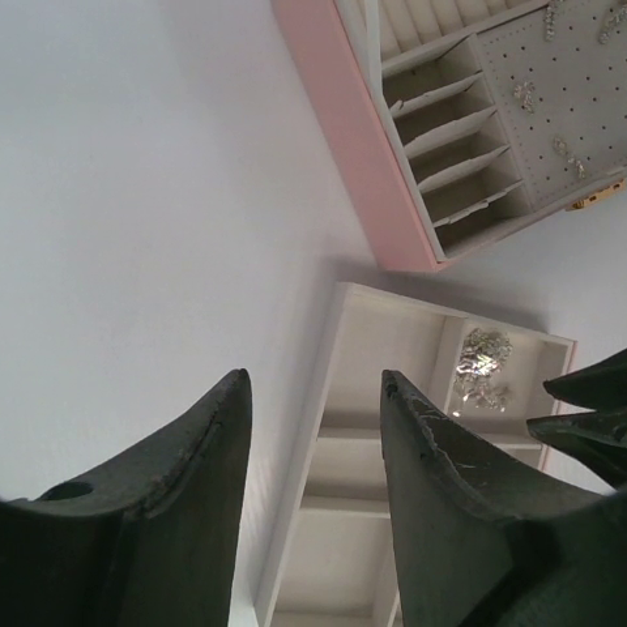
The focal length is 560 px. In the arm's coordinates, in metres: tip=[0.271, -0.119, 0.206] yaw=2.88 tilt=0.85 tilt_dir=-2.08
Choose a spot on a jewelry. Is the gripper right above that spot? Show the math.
Jewelry: at (523, 88)
Where the gripper would land: (228, 325)
Error right in the picture ≈ 0.146 m
Error up in the picture ≈ 0.128 m
Picture right, in the arm's axes = (cos(yaw), sin(yaw)) = (cos(2.88), sin(2.88)) = (-0.966, 0.259)
Picture up, in the arm's axes = (-sin(yaw), cos(yaw)) = (-0.259, -0.966)
Move = error right × picture right + error up × picture up = 0.146 × (-0.966, 0.259) + 0.128 × (-0.259, -0.966) = (-0.174, -0.086) m
Target = tip + move = (0.271, -0.119) + (-0.174, -0.086) = (0.097, -0.205) m
Distance to move = √((-0.174)² + (-0.086)²) = 0.194 m
Lined up (within 0.02 m)? 0.194 ≥ 0.02, so no
